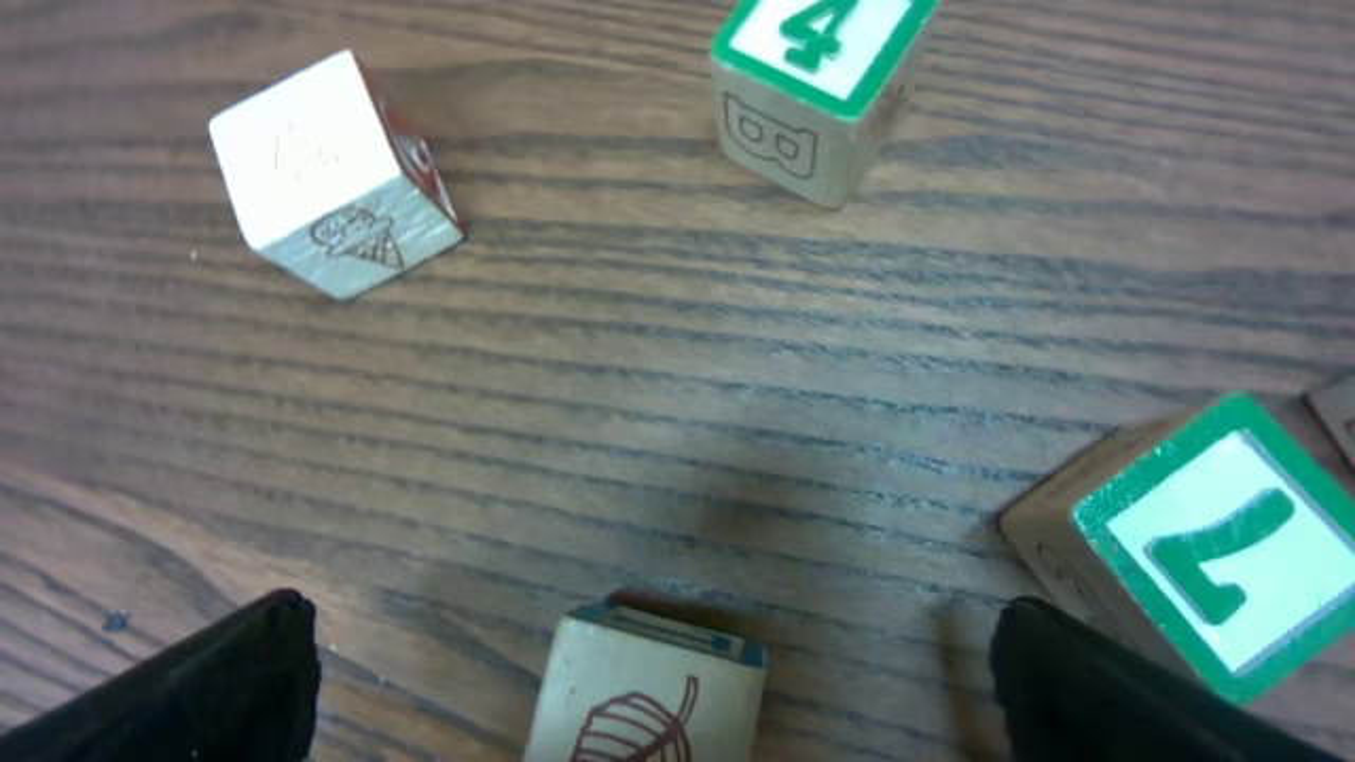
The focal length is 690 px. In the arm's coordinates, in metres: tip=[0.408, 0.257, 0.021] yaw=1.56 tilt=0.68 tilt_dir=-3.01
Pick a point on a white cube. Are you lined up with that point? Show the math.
White cube: pixel (346, 214)
Spot straight below the gripper: (671, 629)
Error right in the picture ≈ -0.060 m
Error up in the picture ≈ 0.069 m
Picture right, in the arm's axes = (cos(yaw), sin(yaw)) = (cos(1.56), sin(1.56)) = (0.011, 1.000)
Picture up, in the arm's axes = (-sin(yaw), cos(yaw)) = (-1.000, 0.011)
Move = error right × picture right + error up × picture up = -0.060 × (0.011, 1.000) + 0.069 × (-1.000, 0.011) = (-0.070, -0.059) m
Goal = tip + move = (0.408, 0.257) + (-0.070, -0.059) = (0.338, 0.198) m
Length of the move = √((-0.070)² + (-0.059)²) = 0.092 m
Lined up (within 0.02 m)? 0.092 ≥ 0.02, so no
